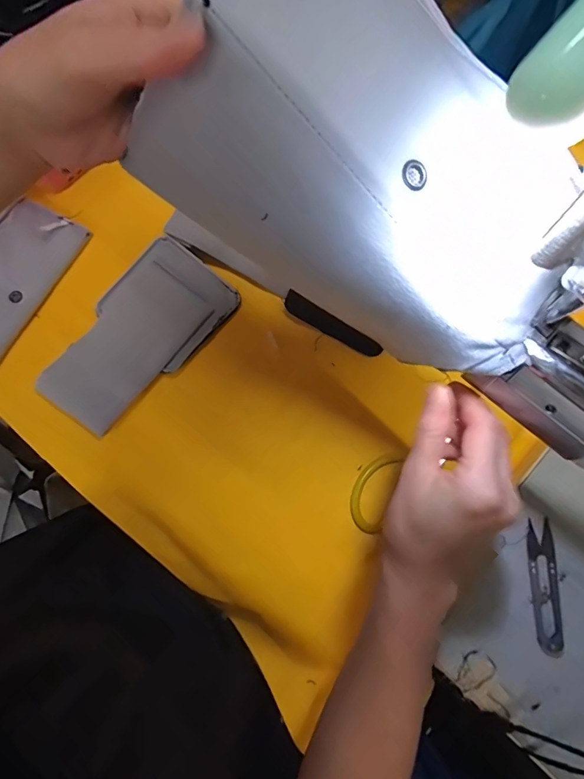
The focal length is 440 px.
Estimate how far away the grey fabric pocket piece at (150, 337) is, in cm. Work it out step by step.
Opposite edges: (206, 265), (67, 415)
Physical size ≈ 23.3 cm
Apparent size = √((206 − 67)² + (415 − 265)²) = 205 px
Depth = focal length × physical size / apparent size = 440 × 23.3 / 205 = 50.0 cm
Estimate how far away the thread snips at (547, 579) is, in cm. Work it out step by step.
Opposite edges: (544, 518), (556, 658)
Physical size ≈ 12.1 cm
Apparent size = √((556 − 544)² + (658 − 518)²) = 141 px
Depth = focal length × physical size / apparent size = 440 × 12.1 / 141 = 37.8 cm
